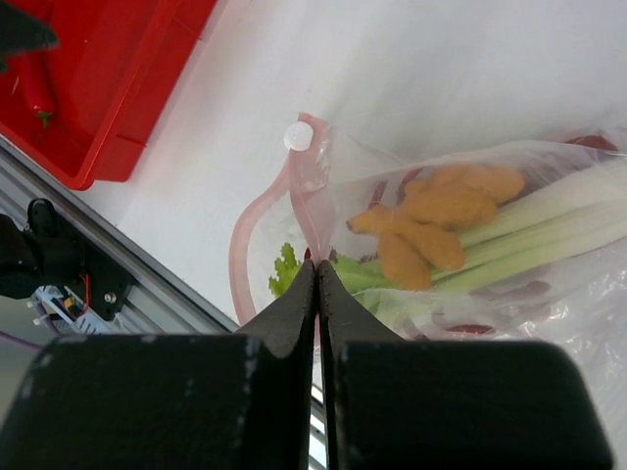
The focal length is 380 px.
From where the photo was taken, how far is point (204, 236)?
461 millimetres

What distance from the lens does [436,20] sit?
38.7 centimetres

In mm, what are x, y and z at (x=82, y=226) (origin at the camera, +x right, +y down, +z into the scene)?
(-303, 10, 501)

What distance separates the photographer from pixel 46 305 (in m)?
0.511

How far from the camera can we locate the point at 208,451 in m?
0.026

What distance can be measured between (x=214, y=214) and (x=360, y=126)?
0.656 feet

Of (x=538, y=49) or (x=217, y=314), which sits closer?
(x=538, y=49)

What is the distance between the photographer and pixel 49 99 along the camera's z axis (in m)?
0.528

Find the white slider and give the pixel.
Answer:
(297, 135)

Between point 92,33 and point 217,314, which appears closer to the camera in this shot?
point 217,314

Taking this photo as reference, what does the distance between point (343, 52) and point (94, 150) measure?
0.944 feet

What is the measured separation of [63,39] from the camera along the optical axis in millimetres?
544

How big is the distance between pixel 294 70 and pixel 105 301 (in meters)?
0.370

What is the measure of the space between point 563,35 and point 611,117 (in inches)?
3.50

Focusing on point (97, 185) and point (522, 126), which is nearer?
point (522, 126)

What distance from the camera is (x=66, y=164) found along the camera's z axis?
0.429 m

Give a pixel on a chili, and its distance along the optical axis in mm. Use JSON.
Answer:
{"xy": [34, 88], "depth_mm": 519}

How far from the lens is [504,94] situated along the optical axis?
0.362m

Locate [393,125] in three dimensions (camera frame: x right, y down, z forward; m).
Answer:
(0.085, -0.098, 0.394)
